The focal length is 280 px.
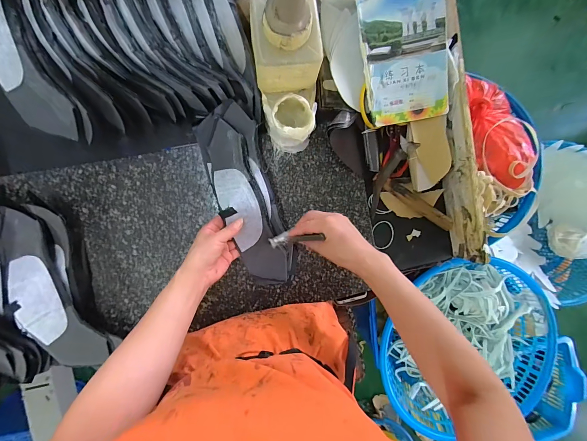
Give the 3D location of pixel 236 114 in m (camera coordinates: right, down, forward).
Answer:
(-0.098, -0.183, 0.491)

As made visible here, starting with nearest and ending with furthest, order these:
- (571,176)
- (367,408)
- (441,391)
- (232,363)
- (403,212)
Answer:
1. (232,363)
2. (441,391)
3. (403,212)
4. (571,176)
5. (367,408)

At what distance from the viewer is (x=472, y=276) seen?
0.802 meters

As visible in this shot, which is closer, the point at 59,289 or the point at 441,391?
the point at 441,391

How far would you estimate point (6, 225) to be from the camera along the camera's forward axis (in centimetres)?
46.6

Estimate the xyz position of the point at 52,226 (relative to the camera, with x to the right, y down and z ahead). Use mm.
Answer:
(-391, 9, 461)

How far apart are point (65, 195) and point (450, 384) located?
0.651 metres

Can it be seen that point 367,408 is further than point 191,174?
Yes

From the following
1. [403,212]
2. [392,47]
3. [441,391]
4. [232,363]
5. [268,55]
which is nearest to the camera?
[232,363]

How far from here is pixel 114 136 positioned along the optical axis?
50.9 cm

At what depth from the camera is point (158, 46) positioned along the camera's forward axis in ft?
1.361

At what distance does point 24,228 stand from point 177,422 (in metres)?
0.472

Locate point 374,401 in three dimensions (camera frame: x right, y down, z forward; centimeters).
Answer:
(37.7, 84.1, 132.1)

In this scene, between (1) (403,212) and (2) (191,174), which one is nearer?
(2) (191,174)

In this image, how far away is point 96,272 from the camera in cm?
51.4

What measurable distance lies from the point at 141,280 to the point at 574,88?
199.2cm

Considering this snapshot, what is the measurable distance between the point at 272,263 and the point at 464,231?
0.384 meters

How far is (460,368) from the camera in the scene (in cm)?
32.4

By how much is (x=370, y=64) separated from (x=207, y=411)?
0.533m

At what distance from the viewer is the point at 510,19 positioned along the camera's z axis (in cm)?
133.4

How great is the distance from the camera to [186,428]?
191mm

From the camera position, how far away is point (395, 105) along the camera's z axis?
19.90 inches

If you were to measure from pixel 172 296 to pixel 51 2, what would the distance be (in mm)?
413
